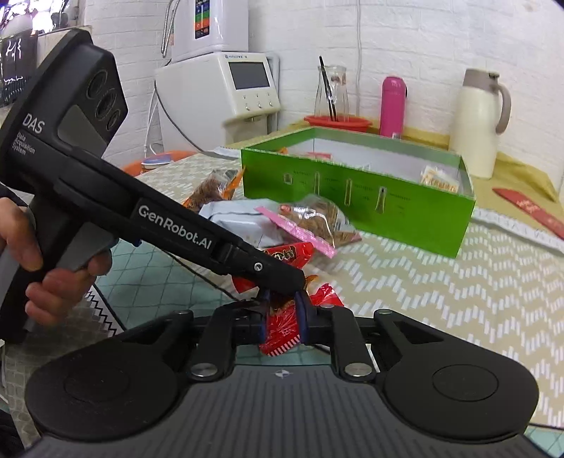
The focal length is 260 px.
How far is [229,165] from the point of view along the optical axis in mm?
489

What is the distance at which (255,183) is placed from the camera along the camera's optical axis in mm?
340

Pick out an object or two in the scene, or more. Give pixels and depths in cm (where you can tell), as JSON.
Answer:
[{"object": "white appliance", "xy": [225, 94], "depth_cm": 68.8}, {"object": "red envelope", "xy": [529, 211]}]

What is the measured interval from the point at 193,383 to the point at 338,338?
0.042m

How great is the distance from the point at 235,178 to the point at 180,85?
700mm

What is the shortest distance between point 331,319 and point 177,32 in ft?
3.442

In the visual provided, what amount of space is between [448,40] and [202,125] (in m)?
0.805

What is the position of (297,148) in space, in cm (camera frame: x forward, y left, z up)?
(44.6, -2.5, 14.1)

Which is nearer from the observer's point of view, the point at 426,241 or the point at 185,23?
the point at 426,241

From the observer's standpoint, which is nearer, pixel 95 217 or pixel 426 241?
pixel 95 217

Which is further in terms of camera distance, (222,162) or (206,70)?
(206,70)

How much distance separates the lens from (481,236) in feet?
0.883

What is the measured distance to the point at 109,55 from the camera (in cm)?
8.9

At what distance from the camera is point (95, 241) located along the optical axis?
0.102 meters

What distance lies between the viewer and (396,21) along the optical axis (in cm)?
51.5

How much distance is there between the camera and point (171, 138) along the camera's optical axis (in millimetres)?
937

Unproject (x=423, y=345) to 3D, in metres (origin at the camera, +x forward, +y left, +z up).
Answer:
(0.060, -0.039, -0.032)

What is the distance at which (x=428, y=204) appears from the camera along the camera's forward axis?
0.736 feet
